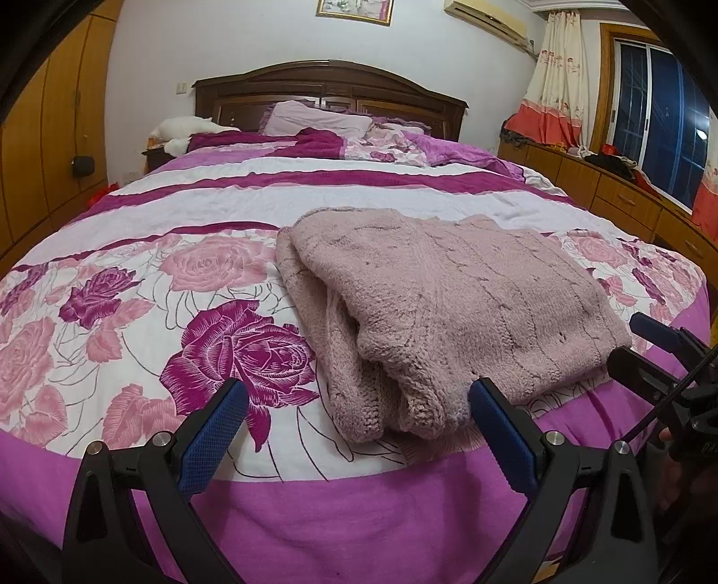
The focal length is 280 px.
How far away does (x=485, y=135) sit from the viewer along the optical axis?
1.97 meters

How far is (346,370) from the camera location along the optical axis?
0.11m

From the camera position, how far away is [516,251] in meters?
0.19

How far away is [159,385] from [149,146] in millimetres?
2105

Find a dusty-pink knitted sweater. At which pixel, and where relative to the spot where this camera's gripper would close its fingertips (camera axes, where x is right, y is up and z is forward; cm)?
(453,310), offset (4.4, 3.0, -0.9)

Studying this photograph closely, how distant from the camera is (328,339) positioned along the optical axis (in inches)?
4.75

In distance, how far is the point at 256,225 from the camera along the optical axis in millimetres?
283

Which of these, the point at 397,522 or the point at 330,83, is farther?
the point at 330,83

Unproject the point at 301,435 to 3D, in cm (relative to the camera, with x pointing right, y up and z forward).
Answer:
(-2.5, -5.9, 10.8)

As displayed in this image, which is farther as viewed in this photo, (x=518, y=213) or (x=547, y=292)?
(x=518, y=213)

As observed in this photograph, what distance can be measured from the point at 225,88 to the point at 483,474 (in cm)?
224.9

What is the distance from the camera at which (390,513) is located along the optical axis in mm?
87

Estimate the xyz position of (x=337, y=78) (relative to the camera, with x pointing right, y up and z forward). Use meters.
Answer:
(-0.152, 1.594, 1.498)

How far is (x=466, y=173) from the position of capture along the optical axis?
2.255ft

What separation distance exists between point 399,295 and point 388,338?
0.03 m

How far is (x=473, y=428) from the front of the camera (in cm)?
12.0

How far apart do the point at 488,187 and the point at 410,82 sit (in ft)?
5.62

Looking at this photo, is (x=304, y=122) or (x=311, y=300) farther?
(x=304, y=122)
